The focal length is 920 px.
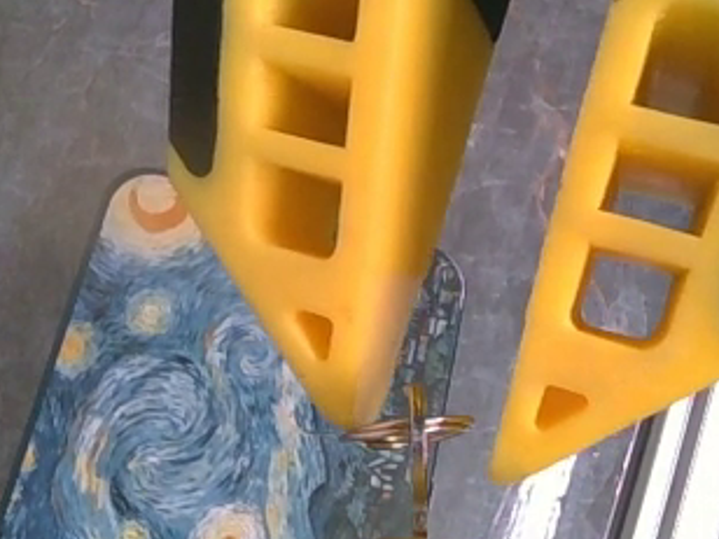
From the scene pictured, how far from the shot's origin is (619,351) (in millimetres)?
95

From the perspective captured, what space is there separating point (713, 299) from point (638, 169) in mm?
15

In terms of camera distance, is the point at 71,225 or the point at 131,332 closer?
the point at 131,332

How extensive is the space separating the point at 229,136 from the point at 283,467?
0.210m

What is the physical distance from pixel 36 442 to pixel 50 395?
14 mm

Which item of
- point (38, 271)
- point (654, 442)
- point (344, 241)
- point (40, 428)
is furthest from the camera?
point (654, 442)

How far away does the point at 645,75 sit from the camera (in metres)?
0.088

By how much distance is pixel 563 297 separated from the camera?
3.71 inches

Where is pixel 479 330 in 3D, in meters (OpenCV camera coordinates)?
(0.053, 0.027, 0.404)

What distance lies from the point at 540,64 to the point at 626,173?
0.371 meters

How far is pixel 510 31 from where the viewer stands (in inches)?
17.72

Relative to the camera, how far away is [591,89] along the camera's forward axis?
0.285ft

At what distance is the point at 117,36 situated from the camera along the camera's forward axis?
0.408 meters

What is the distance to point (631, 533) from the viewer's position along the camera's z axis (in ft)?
1.281

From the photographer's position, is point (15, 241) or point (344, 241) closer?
point (344, 241)

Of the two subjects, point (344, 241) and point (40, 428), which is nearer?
point (344, 241)

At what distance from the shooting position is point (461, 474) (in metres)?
0.382

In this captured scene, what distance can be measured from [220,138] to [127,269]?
211 millimetres

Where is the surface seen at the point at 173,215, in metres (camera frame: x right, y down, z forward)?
(-0.062, -0.018, 0.312)

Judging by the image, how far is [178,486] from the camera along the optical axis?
289 mm

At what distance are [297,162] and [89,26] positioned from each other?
0.339 meters

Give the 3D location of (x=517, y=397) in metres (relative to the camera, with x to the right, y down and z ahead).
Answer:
(0.017, 0.014, 0.100)

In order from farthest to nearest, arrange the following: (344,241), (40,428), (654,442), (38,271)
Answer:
(654,442)
(38,271)
(40,428)
(344,241)
